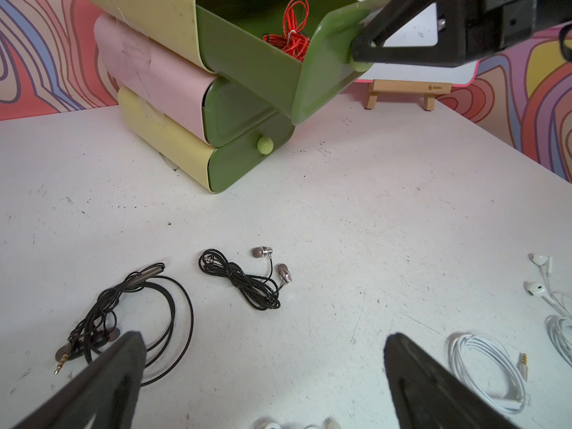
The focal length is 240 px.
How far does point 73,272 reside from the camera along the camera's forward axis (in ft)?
0.78

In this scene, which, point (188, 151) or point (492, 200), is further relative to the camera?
point (492, 200)

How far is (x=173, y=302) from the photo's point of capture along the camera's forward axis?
238mm

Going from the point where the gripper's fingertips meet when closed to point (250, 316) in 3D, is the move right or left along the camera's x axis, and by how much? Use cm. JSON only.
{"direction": "left", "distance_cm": 3.0}

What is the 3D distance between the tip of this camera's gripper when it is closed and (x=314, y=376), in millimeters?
159

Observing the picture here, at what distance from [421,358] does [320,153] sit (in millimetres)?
376

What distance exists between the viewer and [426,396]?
7.6 centimetres

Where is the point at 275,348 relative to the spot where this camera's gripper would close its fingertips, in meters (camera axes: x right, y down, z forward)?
(-0.005, 0.071, 0.136)

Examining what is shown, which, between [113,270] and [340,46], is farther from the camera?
[113,270]

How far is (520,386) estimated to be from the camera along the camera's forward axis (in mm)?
244

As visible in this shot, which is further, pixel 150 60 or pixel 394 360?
pixel 150 60

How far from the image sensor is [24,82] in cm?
36.1

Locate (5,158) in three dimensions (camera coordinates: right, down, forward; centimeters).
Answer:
(-39.7, -7.4, 31.0)

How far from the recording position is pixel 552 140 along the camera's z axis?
1.793 ft

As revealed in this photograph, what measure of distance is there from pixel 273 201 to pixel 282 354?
0.18m

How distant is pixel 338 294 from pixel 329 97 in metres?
0.19

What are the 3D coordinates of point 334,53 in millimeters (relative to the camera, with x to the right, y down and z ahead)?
(34, -110, 176)

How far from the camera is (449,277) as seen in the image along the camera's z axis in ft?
1.03

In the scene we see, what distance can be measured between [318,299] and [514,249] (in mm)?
304

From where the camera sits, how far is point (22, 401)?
0.18 m

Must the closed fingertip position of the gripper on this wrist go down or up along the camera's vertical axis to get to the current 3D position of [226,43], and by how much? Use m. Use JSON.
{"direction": "up", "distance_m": 0.172}

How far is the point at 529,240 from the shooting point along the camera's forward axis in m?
0.38

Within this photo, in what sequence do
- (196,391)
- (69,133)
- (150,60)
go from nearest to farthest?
(196,391)
(150,60)
(69,133)

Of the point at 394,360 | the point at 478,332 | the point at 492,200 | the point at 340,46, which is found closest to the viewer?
the point at 394,360

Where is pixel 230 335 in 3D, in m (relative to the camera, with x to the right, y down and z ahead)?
(-0.054, 0.110, 0.231)

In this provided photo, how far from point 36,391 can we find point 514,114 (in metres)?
0.90

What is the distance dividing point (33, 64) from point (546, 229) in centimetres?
84.5
